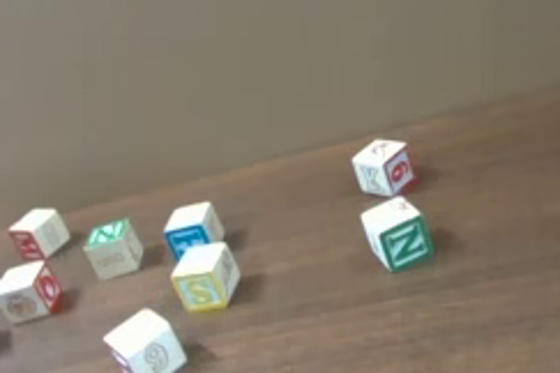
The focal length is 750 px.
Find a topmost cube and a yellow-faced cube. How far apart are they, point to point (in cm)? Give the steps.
Topmost cube: pixel (381, 162), depth ≈ 53.0 cm
Yellow-faced cube: pixel (208, 275), depth ≈ 46.4 cm
Difference in the image plane ≈ 12.9 cm
Depth difference = 53.0 − 46.4 = 6.6 cm
Straight-line distance = √(difference in the image plane² + depth difference²) = √(12.9² + 6.6²) = 14.5 cm
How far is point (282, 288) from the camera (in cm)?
47.3
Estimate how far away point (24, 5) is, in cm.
61.3
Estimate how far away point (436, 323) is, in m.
0.40
